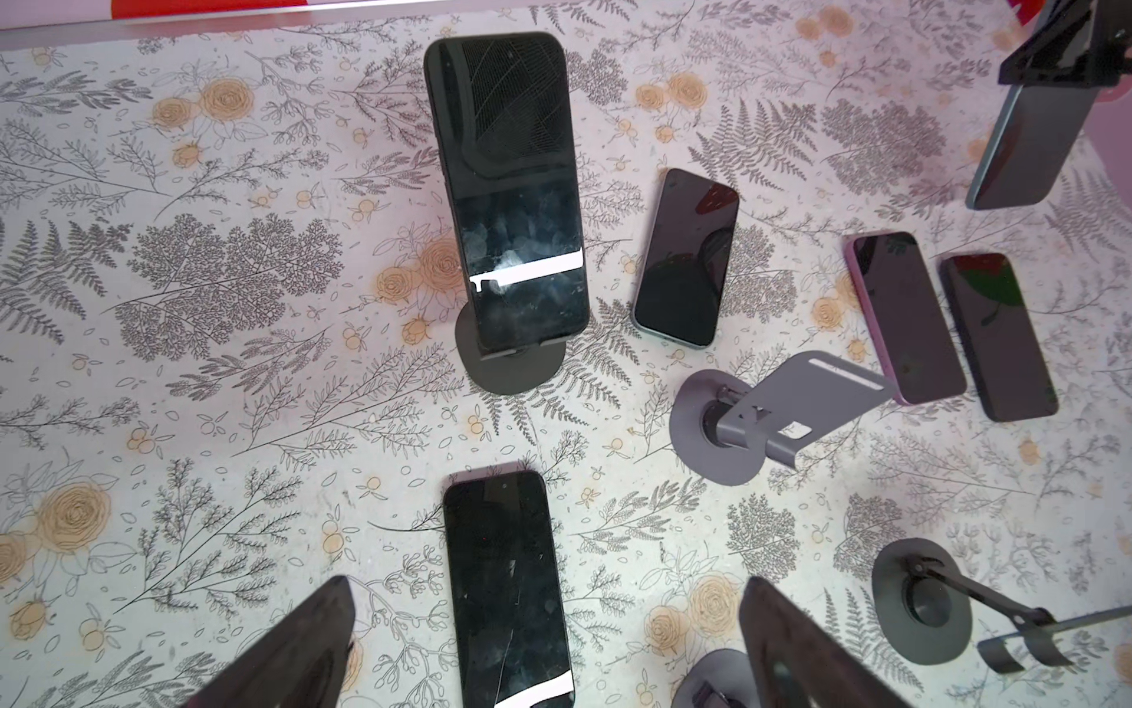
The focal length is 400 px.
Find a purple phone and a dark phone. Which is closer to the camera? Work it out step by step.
Purple phone: pixel (890, 276), depth ≈ 34.4 cm
Dark phone: pixel (497, 79), depth ≈ 19.2 cm
Depths: 19.2 < 34.4
Closer to the camera: dark phone
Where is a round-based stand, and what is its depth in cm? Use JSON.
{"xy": [509, 374], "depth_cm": 29.5}
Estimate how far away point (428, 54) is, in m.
0.18
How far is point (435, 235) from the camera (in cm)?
31.3
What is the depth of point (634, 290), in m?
0.32
